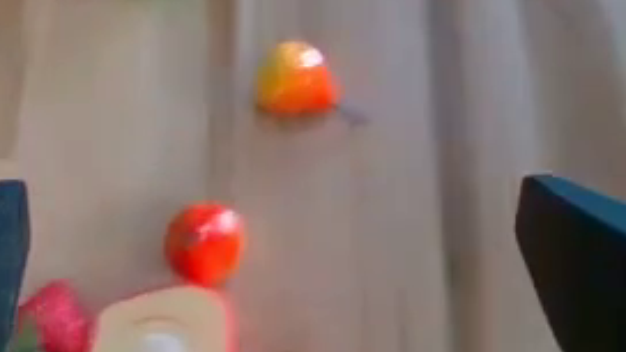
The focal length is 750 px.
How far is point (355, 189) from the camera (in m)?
0.31
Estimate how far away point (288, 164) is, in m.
0.32
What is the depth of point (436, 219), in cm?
30.7
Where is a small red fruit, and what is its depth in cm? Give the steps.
Location: (205, 233)
Endpoints: (204, 203), (204, 284)
Apparent size = 284 - 203 = 81 px
Real size ~ 3.0 cm
Depth = focal length * real size / apparent size = 750 * 3.0 / 81 = 27.8 cm
